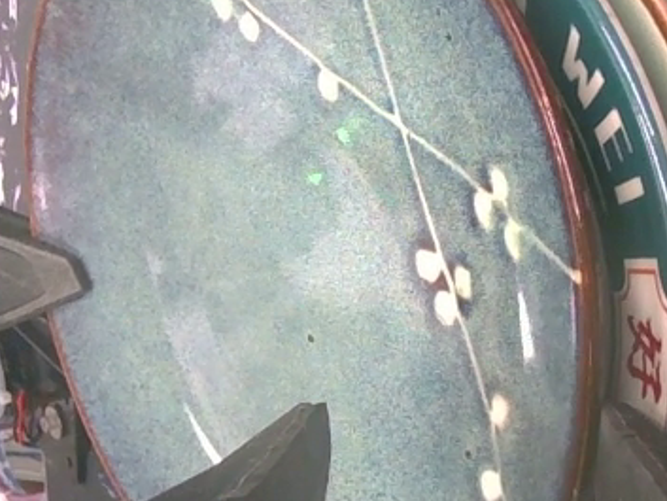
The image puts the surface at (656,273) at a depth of 124 mm.
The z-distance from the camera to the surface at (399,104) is 173 mm.
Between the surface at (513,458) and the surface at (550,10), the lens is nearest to the surface at (550,10).
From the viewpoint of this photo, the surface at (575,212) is 131 mm away.
